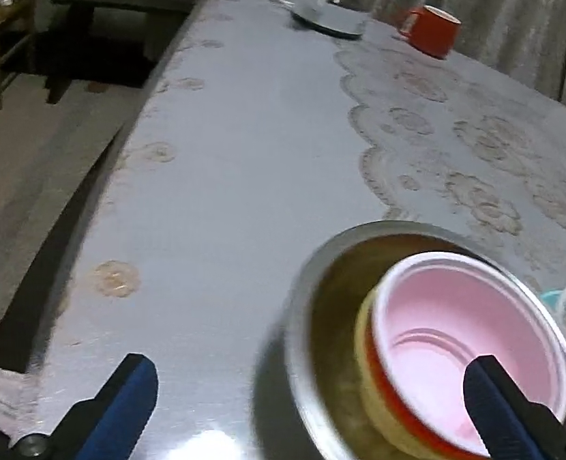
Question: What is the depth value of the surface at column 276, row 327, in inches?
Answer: Close to 8.9in.

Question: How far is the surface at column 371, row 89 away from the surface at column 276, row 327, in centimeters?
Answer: Approximately 38.8cm.

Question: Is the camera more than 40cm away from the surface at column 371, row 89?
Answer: yes

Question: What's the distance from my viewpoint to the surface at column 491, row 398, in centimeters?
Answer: About 8.8cm from the camera.

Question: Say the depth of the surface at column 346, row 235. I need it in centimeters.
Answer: 21.4cm from the camera.

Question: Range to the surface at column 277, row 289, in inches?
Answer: It's roughly 9.7in from the lens.

